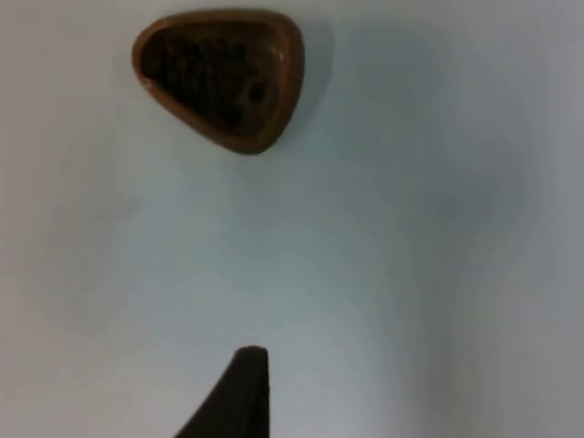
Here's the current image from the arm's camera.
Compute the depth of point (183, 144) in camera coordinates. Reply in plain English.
I'd say 13.0 inches.

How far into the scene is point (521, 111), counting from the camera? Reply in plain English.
The depth is 12.3 inches.

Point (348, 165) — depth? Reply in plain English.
It's roughly 12.7 inches from the lens.

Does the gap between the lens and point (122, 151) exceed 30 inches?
No

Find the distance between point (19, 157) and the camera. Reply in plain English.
The depth is 13.3 inches.

